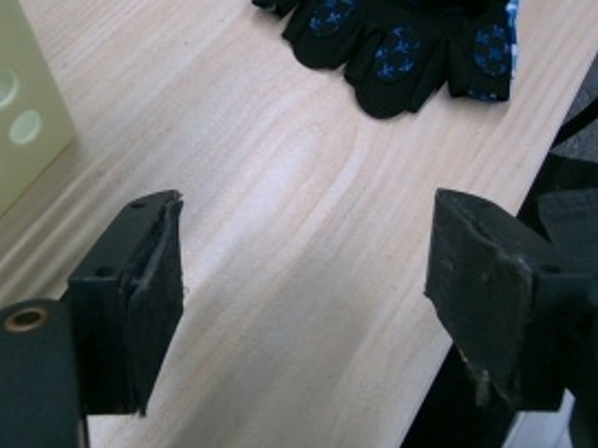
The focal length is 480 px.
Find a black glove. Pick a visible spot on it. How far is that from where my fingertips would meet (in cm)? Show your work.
Where the fingertips would meet: pixel (310, 221), depth ≈ 11.4 cm
Black glove: pixel (402, 7), depth ≈ 16.0 cm
Ahead = object depth - fingertip depth = 16.0 - 11.4 = 4.6 cm
Right of the fingertips ≈ 3.5 cm
Down from the fingertips ≈ -6.9 cm
Total distance = sqrt(ahead^2 + right^2 + down^2) = sqrt(4.6^2 + 3.5^2 + (-6.9)^2) = 9.0 cm
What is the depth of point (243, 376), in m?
0.116
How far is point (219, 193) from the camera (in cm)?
13.7
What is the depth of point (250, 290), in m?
0.125
